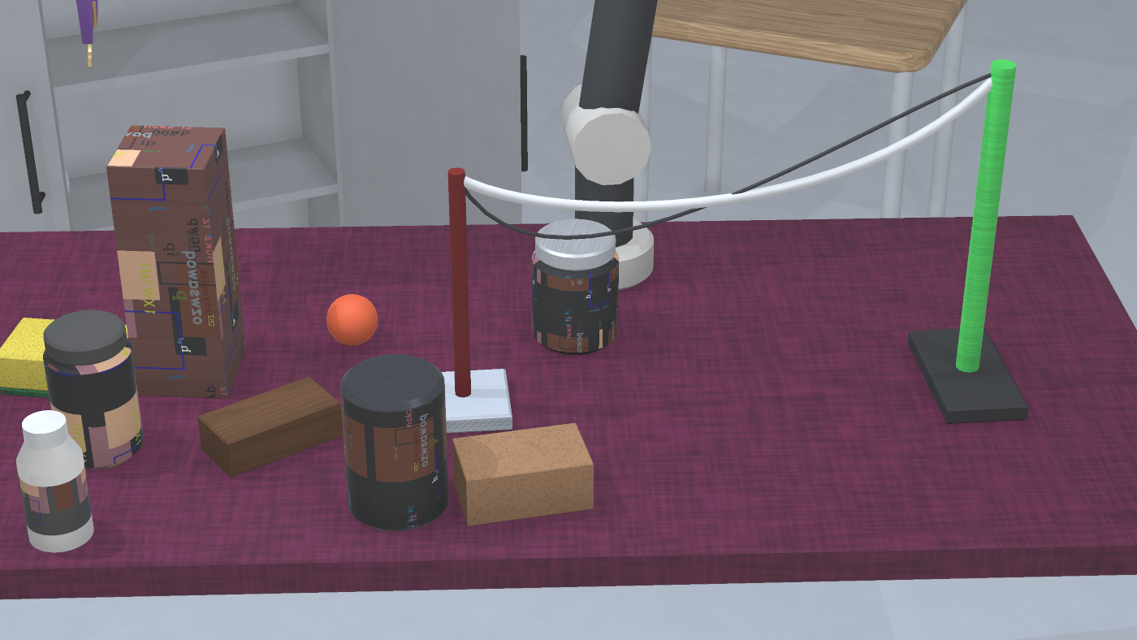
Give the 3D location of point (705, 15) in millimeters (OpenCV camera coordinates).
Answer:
(194, -432, 2806)

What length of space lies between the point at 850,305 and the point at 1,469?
0.719 m

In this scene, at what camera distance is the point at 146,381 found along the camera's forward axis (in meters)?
1.581

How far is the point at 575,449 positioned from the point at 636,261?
0.318m

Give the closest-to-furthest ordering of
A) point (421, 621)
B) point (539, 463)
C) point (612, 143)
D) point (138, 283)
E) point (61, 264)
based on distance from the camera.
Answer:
1. point (539, 463)
2. point (138, 283)
3. point (612, 143)
4. point (61, 264)
5. point (421, 621)

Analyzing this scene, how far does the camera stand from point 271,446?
1.499 m

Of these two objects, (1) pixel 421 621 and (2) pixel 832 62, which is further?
(2) pixel 832 62

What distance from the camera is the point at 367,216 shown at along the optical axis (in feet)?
9.314

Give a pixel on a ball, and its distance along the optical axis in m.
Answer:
(352, 319), 1.630 m

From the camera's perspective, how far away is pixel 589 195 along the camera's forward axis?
170.9cm

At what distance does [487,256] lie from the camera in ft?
5.879

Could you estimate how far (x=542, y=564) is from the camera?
141.1 centimetres

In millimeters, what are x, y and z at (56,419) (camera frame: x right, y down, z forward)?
(-358, 69, 1384)

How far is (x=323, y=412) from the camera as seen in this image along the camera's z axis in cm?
151.7

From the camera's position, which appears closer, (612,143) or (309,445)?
(309,445)

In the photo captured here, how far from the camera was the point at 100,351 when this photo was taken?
144.9 cm

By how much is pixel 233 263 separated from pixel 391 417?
11.10 inches

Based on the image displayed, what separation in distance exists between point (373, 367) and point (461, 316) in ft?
0.411
